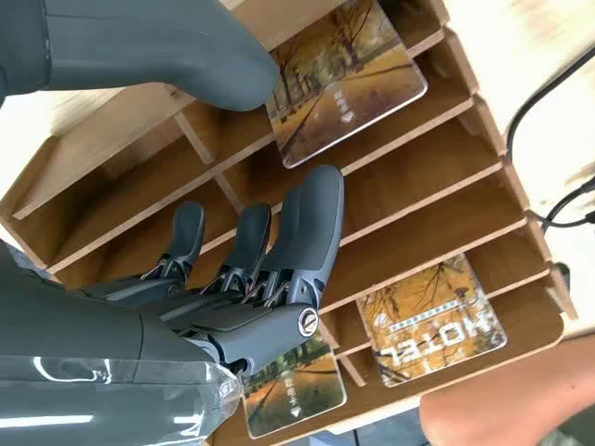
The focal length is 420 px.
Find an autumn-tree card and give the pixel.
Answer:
[348, 78]

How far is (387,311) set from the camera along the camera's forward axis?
19.8 cm

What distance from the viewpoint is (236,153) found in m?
0.173

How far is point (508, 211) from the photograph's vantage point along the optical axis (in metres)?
0.175

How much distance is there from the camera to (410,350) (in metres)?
0.188

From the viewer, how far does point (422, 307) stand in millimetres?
190

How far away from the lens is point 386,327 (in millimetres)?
196

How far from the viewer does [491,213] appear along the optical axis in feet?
0.587

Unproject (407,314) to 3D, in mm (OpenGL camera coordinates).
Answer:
(52, -43, -193)

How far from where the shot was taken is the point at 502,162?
0.164 meters
